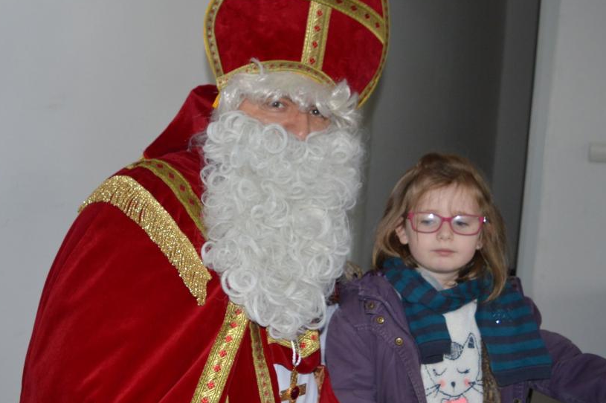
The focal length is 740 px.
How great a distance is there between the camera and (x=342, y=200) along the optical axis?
173cm

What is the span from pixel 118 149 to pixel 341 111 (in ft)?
4.12

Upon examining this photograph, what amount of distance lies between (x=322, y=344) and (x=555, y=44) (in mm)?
2622

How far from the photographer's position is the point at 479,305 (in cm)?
193

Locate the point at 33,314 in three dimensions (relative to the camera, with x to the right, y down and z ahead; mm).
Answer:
(-922, 386, 2474)

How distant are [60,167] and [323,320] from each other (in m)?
1.25

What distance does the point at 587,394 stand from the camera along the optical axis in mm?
1840

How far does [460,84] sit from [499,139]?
6.41 ft

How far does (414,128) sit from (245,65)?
3.71 m

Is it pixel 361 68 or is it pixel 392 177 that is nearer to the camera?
pixel 361 68

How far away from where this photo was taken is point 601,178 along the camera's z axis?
3.92 metres

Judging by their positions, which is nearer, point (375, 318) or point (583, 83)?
point (375, 318)

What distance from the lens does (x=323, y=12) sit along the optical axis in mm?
1767

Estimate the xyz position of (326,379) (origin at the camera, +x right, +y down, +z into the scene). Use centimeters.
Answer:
(6, 42, 179)

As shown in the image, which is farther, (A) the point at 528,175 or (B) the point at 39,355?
(A) the point at 528,175

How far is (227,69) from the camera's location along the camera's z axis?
5.80 feet

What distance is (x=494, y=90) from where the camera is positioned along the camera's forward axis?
795 cm

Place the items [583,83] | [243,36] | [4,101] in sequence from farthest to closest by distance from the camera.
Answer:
[583,83] → [4,101] → [243,36]

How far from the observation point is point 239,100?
5.60 ft

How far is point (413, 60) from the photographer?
5.04 meters

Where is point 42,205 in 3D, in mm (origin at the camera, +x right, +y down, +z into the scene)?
(-878, 14, 2442)

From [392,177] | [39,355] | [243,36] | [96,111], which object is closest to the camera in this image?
[39,355]

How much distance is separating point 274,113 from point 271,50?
0.17 m
